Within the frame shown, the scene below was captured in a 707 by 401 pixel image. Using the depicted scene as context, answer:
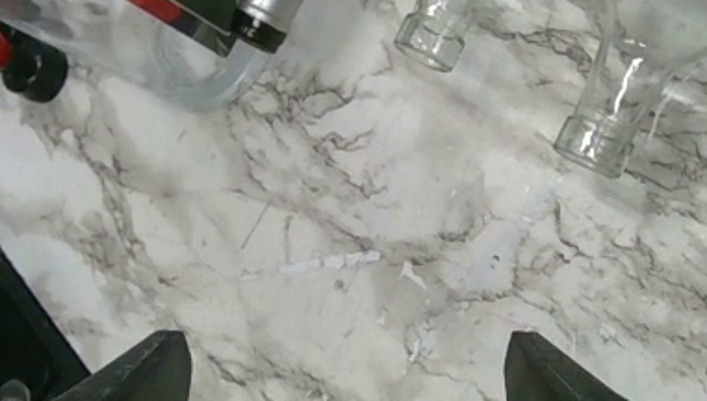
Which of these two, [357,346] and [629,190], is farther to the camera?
[357,346]

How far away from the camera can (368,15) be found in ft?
1.45

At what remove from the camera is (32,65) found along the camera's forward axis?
538 millimetres

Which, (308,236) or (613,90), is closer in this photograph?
(613,90)

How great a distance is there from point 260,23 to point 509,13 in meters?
0.12

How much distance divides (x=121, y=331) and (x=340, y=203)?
0.16 meters

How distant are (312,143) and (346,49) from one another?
0.06 metres

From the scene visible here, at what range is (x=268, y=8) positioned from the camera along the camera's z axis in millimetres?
405

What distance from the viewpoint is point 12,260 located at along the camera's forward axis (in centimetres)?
53.8

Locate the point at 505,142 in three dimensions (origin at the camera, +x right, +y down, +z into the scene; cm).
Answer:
(7.3, -2.8, 38.5)

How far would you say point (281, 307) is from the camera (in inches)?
16.78

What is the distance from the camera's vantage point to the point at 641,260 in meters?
0.34

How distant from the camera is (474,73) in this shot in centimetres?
40.2

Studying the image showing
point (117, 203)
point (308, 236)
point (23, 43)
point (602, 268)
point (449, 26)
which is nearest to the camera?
point (602, 268)

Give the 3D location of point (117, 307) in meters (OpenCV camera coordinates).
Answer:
(-0.141, 0.064, 0.483)

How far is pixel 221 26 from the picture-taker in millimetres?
413

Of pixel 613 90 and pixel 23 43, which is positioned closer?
pixel 613 90

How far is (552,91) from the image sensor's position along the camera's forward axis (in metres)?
0.38

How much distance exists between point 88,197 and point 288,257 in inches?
6.35

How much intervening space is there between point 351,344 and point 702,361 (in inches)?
6.46

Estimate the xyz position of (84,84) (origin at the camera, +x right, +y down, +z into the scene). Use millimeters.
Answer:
(-178, -76, 543)

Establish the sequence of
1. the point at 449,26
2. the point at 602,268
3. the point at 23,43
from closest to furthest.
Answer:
the point at 602,268 < the point at 449,26 < the point at 23,43

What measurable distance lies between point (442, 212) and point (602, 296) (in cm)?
8.7
